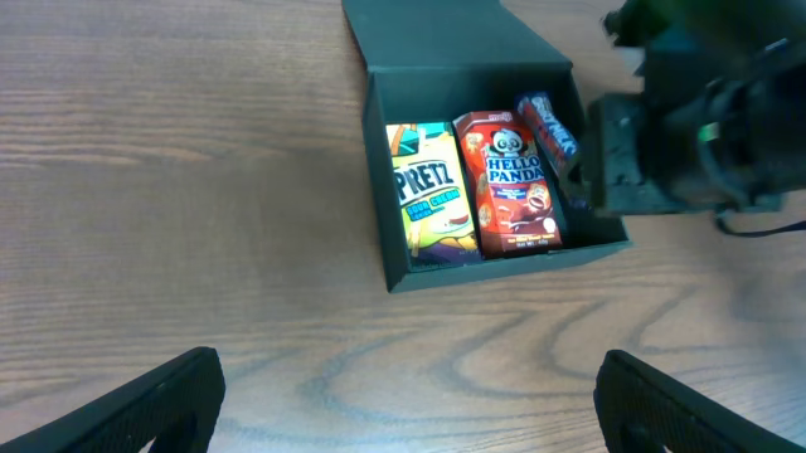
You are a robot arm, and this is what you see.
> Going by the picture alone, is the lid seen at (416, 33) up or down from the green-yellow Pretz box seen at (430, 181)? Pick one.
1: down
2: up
2
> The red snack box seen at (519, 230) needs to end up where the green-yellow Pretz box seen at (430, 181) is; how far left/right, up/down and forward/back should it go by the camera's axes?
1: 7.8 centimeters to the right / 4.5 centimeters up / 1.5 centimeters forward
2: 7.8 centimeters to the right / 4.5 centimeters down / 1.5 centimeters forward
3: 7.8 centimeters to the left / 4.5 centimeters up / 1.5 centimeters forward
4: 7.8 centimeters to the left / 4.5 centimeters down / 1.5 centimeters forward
3
